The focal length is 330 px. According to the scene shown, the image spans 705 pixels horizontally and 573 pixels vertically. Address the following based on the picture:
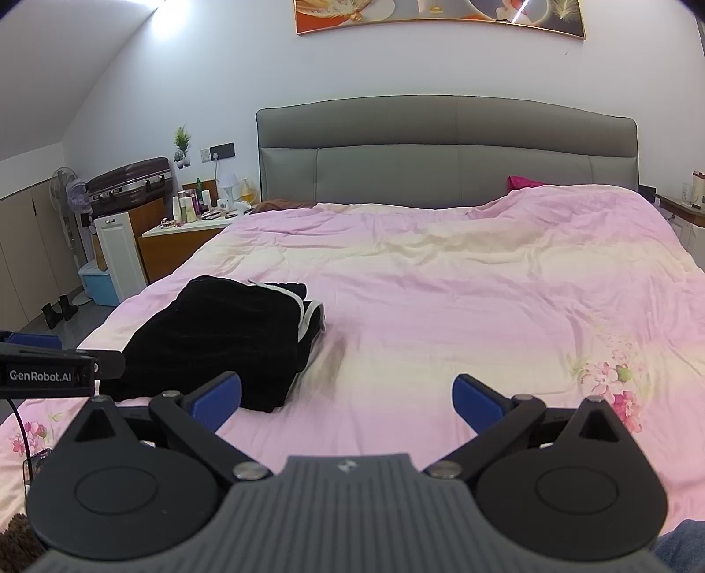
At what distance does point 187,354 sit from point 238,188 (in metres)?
1.50

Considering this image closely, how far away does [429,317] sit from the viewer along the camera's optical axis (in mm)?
605

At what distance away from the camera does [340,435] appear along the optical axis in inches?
15.02

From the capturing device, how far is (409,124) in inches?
50.36

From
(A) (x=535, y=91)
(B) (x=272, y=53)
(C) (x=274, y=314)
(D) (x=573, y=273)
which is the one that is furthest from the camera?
(B) (x=272, y=53)

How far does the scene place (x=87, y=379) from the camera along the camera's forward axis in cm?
13.5

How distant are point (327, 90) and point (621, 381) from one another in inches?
64.49

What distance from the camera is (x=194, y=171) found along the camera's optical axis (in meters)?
1.76

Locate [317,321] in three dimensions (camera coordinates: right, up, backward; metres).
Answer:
(-0.057, -0.042, -0.554)

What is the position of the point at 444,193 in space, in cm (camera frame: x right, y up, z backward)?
(38.6, 42.7, -127.4)

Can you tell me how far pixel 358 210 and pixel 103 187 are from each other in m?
1.60

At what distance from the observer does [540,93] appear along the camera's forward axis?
1158mm

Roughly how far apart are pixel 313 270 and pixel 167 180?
156.2 cm

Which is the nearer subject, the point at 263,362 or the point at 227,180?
the point at 263,362

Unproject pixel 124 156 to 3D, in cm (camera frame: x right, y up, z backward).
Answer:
(-162.0, 100.7, -178.5)

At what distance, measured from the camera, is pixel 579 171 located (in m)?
1.11

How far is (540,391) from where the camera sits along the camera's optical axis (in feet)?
1.32

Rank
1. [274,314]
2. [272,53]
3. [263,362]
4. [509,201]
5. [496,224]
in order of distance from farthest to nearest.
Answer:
[272,53] > [509,201] > [496,224] > [274,314] > [263,362]

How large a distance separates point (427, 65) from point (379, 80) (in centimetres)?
24.8

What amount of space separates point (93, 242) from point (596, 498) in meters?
2.54

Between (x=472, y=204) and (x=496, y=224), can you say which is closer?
(x=496, y=224)

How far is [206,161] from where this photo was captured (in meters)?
1.72

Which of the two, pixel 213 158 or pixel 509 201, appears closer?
pixel 509 201
